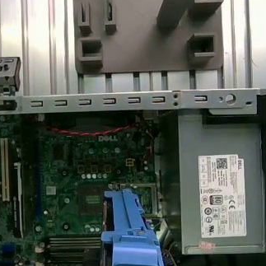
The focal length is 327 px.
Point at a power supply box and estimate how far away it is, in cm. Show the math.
Location: (223, 195)
Edges: (211, 123), (215, 253)
Span in the image = √((215 − 211)² + (253 − 123)²) = 130 px
Physical span ≈ 12.2 cm
Distance from the camera = focal length × physical span / span in the image = 327 × 12.2 / 130 = 30.7 cm
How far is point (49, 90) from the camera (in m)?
0.46
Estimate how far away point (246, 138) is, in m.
0.30
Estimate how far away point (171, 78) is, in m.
0.46
